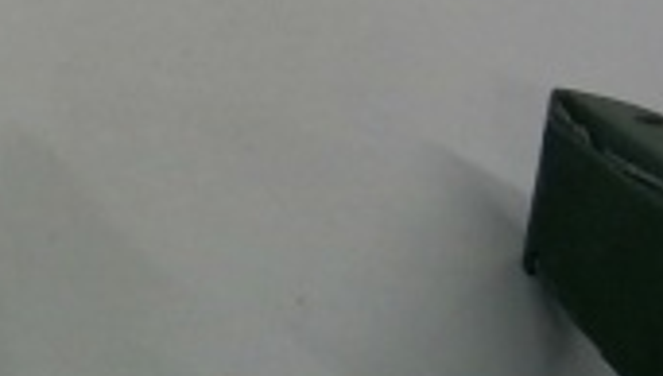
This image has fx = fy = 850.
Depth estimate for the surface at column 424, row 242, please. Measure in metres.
About 0.114 metres.
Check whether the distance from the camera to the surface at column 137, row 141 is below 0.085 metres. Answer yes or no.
no
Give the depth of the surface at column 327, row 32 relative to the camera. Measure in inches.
4.8 inches from the camera.
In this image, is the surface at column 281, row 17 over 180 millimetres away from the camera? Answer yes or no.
no
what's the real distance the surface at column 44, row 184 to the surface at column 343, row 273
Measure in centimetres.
roughly 4.0 centimetres
